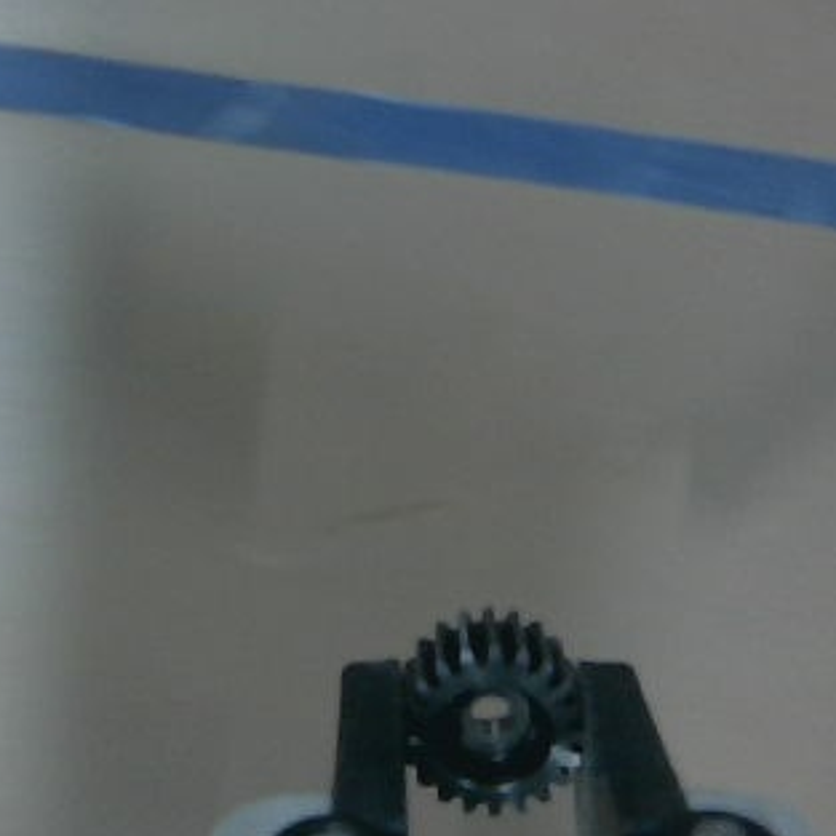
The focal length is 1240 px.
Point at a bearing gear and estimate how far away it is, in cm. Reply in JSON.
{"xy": [495, 685], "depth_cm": 14.6}
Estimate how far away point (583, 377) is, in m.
0.197
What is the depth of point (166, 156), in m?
0.193
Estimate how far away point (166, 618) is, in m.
0.211
